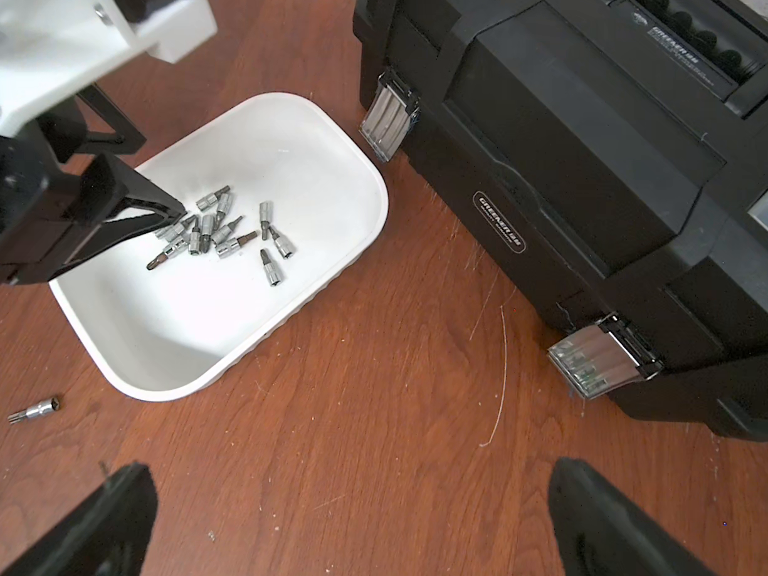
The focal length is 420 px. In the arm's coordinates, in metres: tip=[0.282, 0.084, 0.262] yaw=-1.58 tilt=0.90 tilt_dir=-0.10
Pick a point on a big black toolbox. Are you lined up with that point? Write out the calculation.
Big black toolbox: pixel (720, 219)
Spot straight below the gripper: (322, 466)
Error right in the picture ≈ 0.202 m
Error up in the picture ≈ 0.116 m
Picture right, in the arm's axes = (cos(yaw), sin(yaw)) = (cos(-1.58), sin(-1.58)) = (-0.009, -1.000)
Picture up, in the arm's axes = (-sin(yaw), cos(yaw)) = (1.000, -0.009)
Move = error right × picture right + error up × picture up = 0.202 × (-0.009, -1.000) + 0.116 × (1.000, -0.009) = (0.114, -0.203) m
New position = tip + move = (0.282, 0.084) + (0.114, -0.203) = (0.396, -0.119) m
Length of the move = √(0.114² + (-0.203)²) = 0.233 m
Lined up (within 0.02 m)? 0.233 ≥ 0.02, so no
